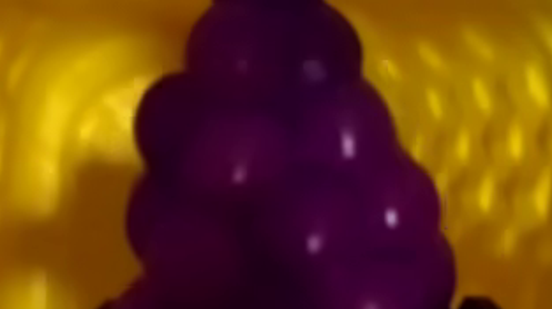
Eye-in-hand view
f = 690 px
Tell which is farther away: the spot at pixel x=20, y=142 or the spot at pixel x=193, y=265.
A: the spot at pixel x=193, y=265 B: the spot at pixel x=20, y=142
B: the spot at pixel x=20, y=142
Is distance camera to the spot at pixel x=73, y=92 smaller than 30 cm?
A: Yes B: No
A: Yes
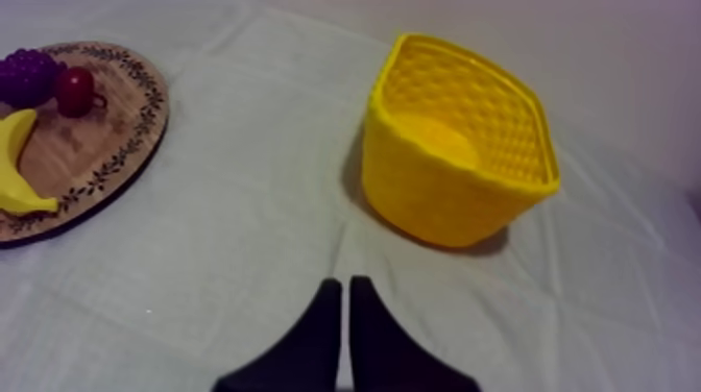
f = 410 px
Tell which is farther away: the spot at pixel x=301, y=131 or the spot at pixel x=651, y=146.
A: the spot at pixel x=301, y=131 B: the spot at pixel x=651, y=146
B: the spot at pixel x=651, y=146
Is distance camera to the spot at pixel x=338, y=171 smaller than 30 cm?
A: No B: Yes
A: No
